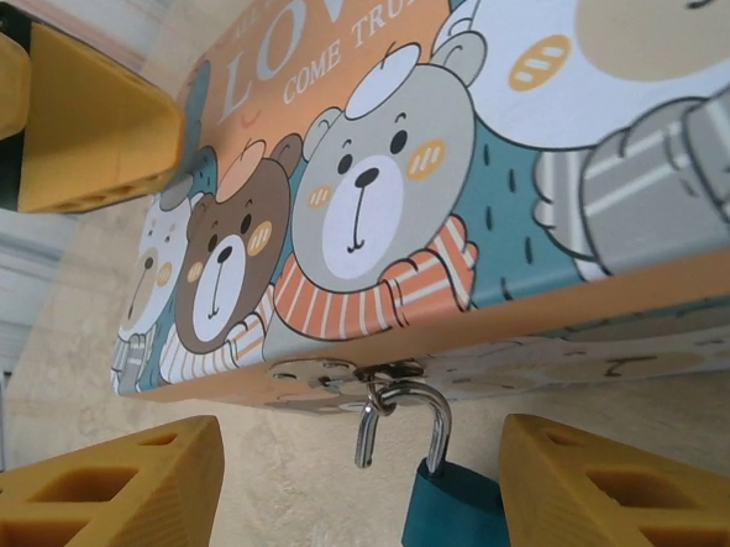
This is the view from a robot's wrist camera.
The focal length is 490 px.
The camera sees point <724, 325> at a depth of 7cm.
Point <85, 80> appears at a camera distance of 14cm.
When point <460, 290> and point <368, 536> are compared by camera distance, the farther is point <368, 536>.
